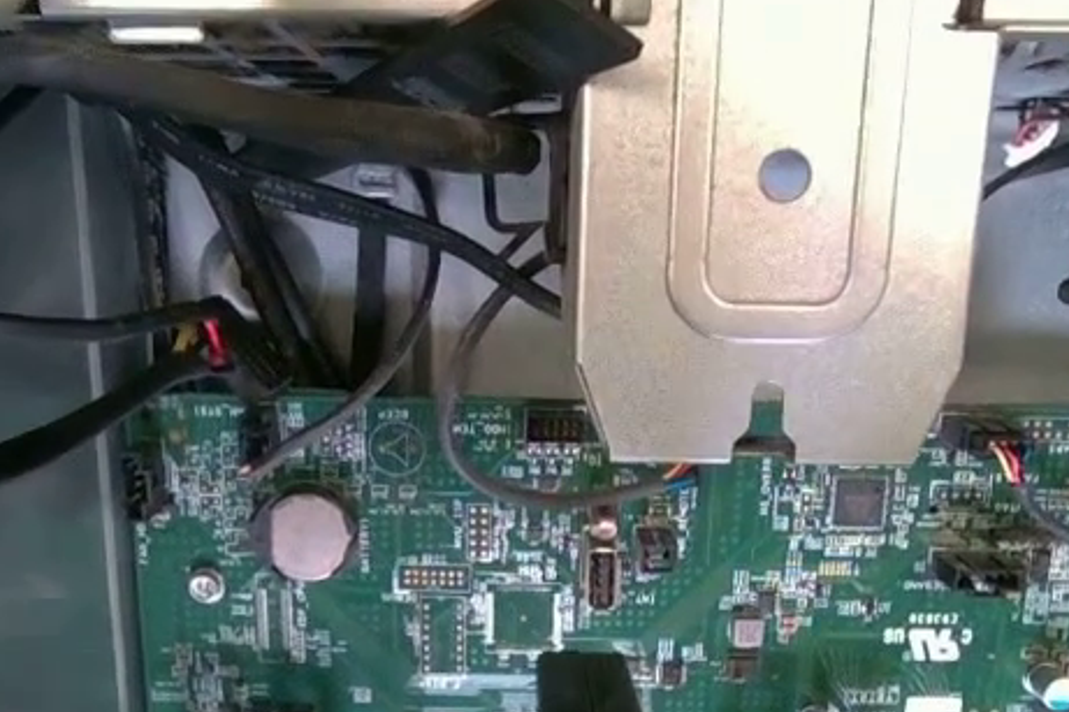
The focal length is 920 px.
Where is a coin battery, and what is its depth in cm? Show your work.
Position in the image: (309, 534)
Endpoints: (272, 567), (339, 499)
Apparent size = √((339 − 272)² + (567 − 499)²) = 95 px
True size ≈ 2.1 cm
Distance from the camera = focal length × true size ÷ apparent size = 920 × 2.1 ÷ 95 = 20.3 cm
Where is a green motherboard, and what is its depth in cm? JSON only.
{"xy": [856, 550], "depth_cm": 20.3}
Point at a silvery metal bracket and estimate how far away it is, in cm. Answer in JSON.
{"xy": [773, 158], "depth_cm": 10.7}
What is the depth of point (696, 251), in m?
0.109
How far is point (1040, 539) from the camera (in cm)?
20.2
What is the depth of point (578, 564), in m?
0.205
